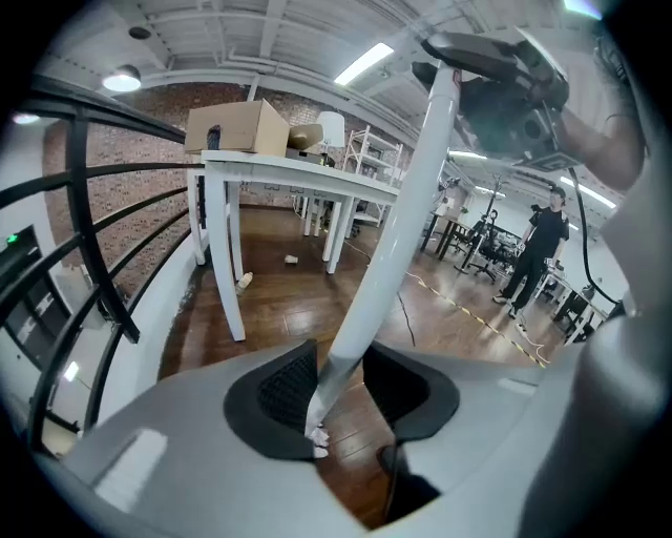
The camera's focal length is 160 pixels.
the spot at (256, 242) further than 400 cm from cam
no

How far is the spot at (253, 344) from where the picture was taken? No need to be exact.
66 cm

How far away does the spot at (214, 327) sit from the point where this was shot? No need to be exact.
67 cm

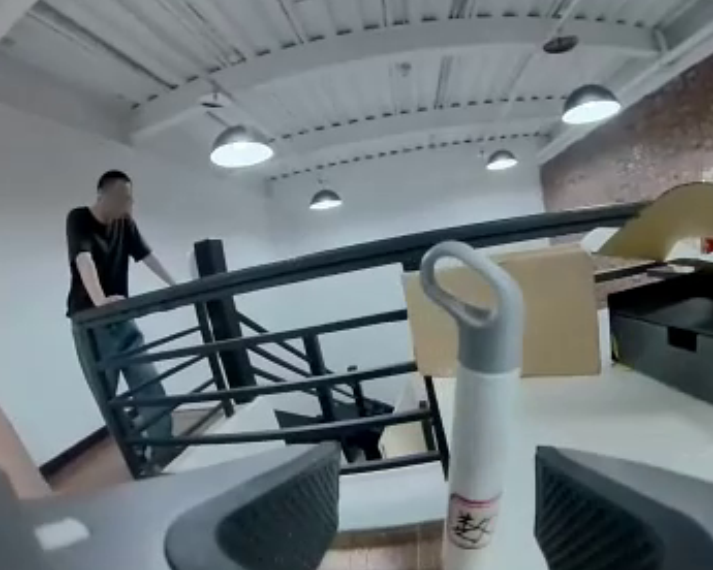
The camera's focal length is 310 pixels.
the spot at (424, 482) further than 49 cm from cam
yes

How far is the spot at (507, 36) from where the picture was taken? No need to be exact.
215 cm

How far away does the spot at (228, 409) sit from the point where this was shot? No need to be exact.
210 cm

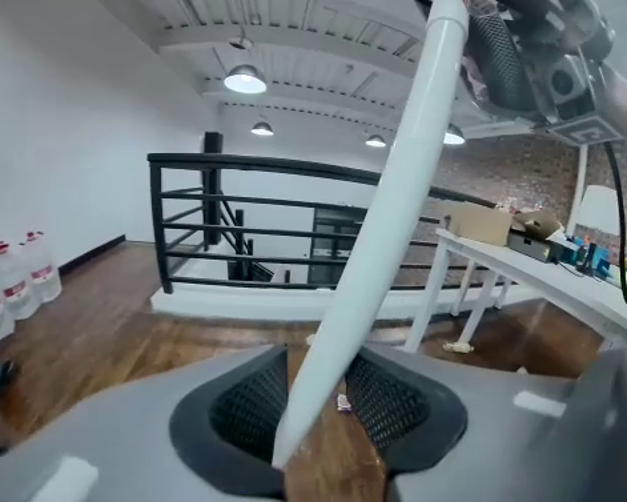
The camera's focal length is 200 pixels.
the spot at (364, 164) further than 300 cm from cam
yes

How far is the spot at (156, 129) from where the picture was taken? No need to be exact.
231 cm

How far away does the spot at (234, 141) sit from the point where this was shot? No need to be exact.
533 cm

